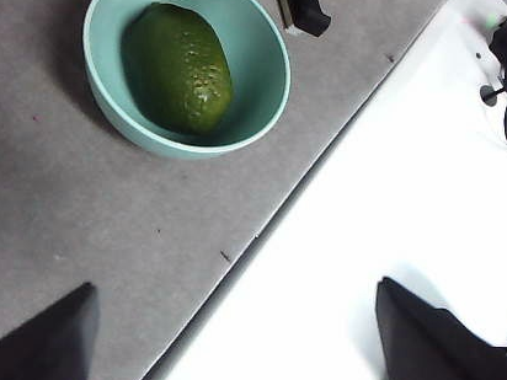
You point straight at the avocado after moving 4 cm left and 1 cm up.
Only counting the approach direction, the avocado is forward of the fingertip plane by 21 cm.
